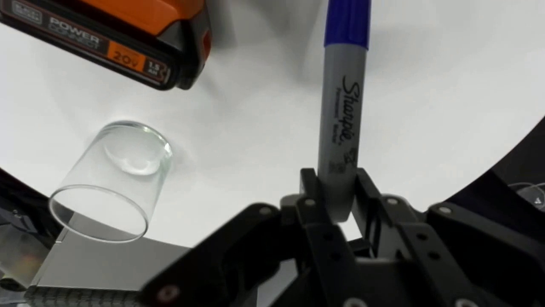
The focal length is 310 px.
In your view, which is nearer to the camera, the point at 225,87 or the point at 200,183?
the point at 225,87

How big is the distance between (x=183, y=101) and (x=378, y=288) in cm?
25.3

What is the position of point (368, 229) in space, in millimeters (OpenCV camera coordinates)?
(41, 33, 138)

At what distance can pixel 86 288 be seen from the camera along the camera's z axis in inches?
39.31

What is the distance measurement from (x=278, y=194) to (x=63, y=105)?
242mm

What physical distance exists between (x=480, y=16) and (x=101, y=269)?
120.5 cm

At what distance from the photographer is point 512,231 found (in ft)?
0.36

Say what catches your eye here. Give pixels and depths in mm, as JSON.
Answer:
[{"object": "marker", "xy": [342, 107], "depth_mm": 135}, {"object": "cup", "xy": [115, 183], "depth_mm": 266}]

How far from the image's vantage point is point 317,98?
0.950 ft

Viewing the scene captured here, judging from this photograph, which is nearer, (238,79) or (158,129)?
(238,79)

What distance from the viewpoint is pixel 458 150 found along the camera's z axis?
332mm

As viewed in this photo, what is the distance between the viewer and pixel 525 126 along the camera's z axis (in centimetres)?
31.0

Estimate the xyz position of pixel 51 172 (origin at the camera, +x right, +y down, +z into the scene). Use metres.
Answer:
(-0.257, 0.021, 0.361)

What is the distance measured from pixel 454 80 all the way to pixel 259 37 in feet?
0.57

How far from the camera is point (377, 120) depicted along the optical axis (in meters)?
0.31

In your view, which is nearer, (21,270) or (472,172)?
(472,172)

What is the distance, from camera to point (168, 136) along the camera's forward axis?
323 millimetres

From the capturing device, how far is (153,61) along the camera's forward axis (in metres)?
0.18
